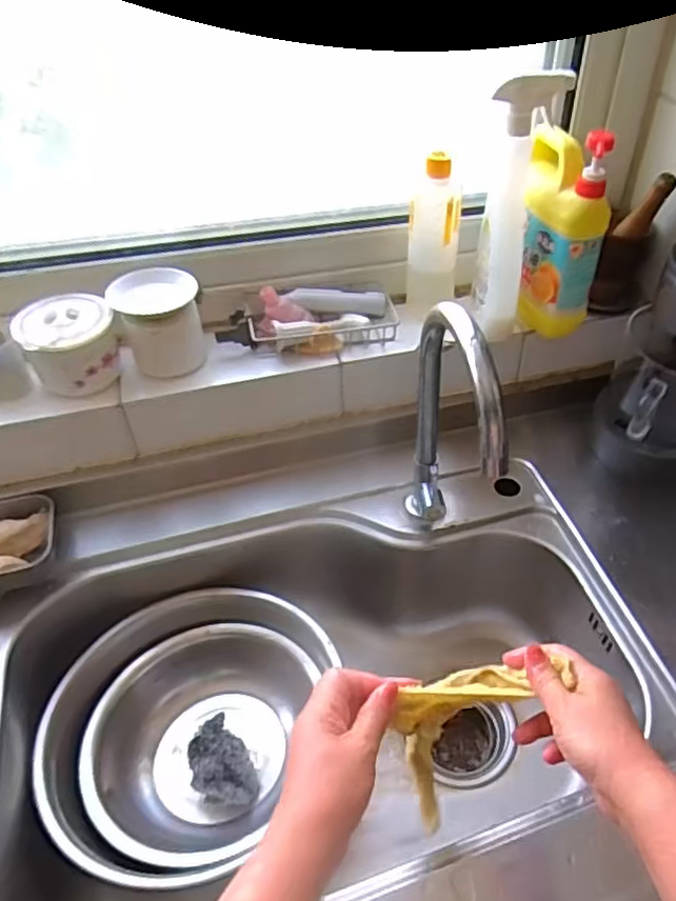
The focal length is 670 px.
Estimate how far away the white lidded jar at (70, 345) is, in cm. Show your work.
Endpoints: (10, 335), (119, 335)
True size ≈ 12.0 cm
Size in pixels = 119 - 10 = 109 px
Distance from the camera = focal length × true size / size in pixels = 670 × 12.0 / 109 = 73.8 cm
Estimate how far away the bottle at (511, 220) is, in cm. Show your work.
Endpoints: (557, 69), (489, 340)
True size ≈ 32.7 cm
Size in pixels = √((557 - 489)² + (340 - 69)²) = 279 px
Distance from the camera = focal length × true size / size in pixels = 670 × 32.7 / 279 = 78.5 cm
